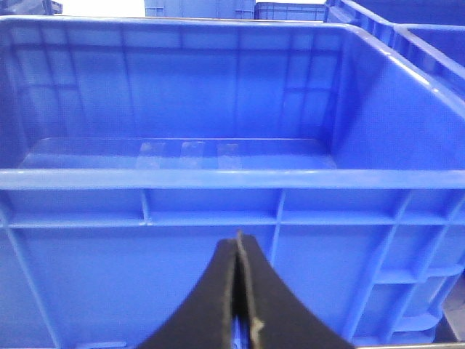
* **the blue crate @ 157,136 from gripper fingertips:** 39 cm
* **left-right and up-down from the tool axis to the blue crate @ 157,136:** 10 cm to the left, then 6 cm down
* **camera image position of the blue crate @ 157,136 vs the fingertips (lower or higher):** higher
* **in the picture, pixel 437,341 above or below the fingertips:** below
